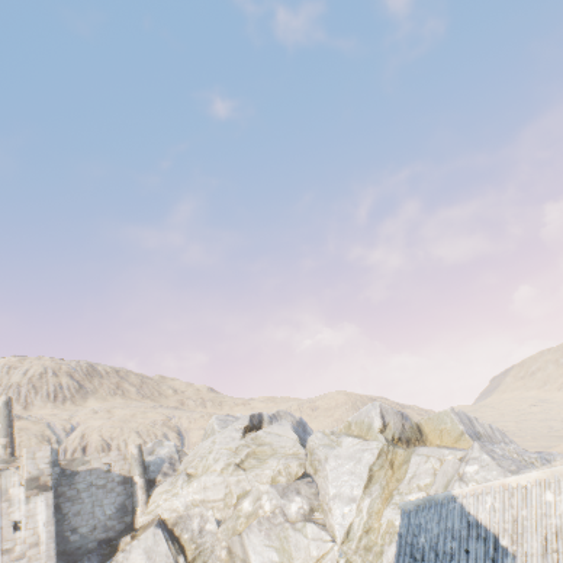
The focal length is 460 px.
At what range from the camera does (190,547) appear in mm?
32581

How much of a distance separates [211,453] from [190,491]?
3716 mm

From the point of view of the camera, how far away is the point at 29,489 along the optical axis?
3046 centimetres

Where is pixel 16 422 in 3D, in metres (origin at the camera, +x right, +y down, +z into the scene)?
(-39.61, 22.60, 74.99)

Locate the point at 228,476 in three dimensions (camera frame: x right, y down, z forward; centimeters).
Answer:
(-381, 1533, 3517)

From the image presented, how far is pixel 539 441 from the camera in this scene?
70819 mm

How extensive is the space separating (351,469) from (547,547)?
85.1 feet

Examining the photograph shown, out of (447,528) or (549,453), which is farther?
(549,453)

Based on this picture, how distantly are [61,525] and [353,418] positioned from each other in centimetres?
2168

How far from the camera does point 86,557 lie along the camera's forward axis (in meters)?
32.5

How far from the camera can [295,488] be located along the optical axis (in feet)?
105

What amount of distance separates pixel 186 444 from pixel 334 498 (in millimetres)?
44828

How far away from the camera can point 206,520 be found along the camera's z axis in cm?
3395

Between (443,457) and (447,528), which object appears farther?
(443,457)

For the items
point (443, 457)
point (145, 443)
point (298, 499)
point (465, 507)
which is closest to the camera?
point (465, 507)

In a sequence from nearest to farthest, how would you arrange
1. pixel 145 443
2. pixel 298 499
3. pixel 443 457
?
pixel 443 457
pixel 298 499
pixel 145 443

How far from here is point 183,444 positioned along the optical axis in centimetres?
6914

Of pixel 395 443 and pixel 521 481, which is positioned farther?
pixel 395 443

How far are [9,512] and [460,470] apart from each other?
89.3ft

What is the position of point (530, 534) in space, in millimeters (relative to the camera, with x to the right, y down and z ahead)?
(4068, 4197, 6813)

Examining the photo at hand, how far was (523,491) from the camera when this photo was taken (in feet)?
24.5

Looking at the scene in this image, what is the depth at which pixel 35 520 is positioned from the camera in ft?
98.1

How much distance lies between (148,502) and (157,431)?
3712 centimetres
